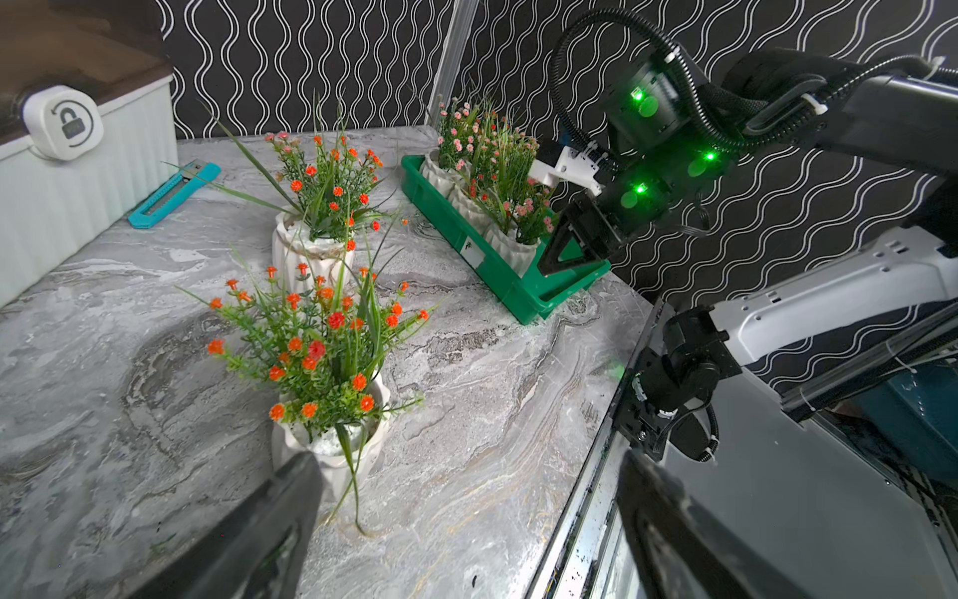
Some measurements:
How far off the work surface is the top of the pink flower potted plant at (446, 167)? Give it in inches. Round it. approx. 6 in
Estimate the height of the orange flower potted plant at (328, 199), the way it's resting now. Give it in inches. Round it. approx. 6 in
